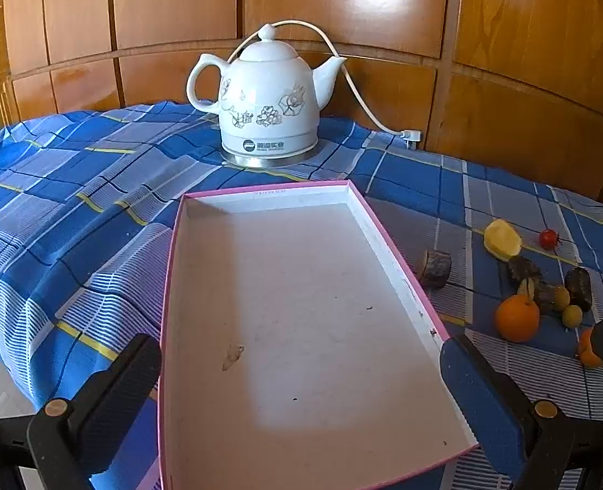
### the depth at the spot at pixel (232, 55)? [cm] Roughly is fine.
56 cm

### the depth at the spot at pixel (249, 434)? [cm] Roughly is fine.
18 cm

### the depth at the spot at pixel (118, 252)? [cm] Roughly is fine.
31 cm

### the depth at the spot at pixel (427, 422)? [cm] Roughly is fine.
19 cm

### the depth at the spot at pixel (157, 63)? [cm] Roughly is fine.
64 cm

